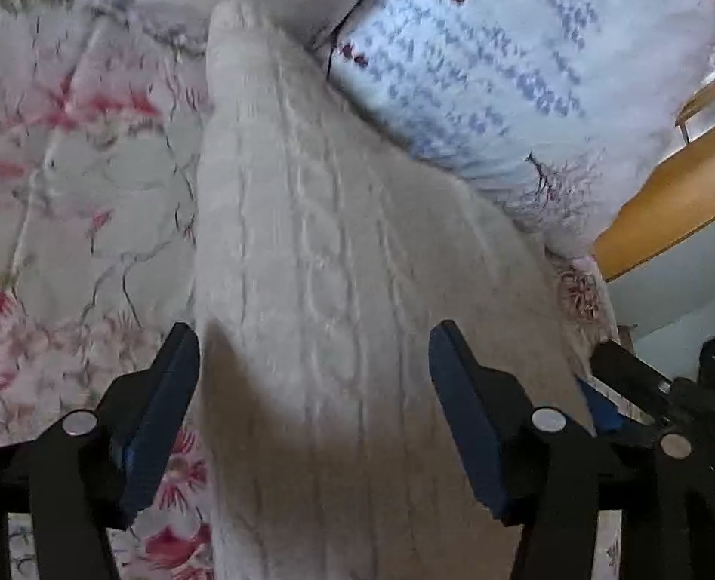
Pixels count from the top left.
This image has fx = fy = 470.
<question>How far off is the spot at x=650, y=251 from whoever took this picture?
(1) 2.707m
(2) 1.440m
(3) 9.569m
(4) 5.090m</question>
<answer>2</answer>
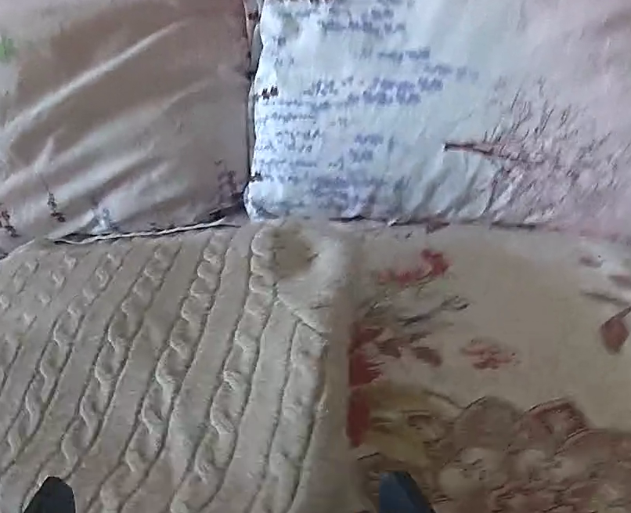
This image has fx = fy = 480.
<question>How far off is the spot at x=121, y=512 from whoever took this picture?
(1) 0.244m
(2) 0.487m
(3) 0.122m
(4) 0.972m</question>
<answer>3</answer>
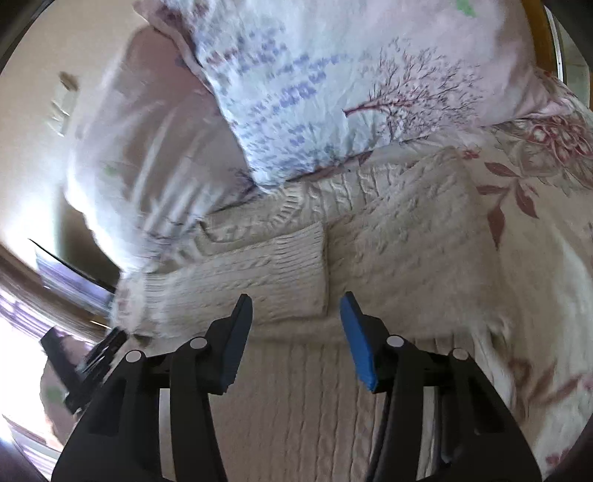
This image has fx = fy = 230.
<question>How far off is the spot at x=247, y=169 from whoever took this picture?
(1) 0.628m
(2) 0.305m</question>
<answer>2</answer>
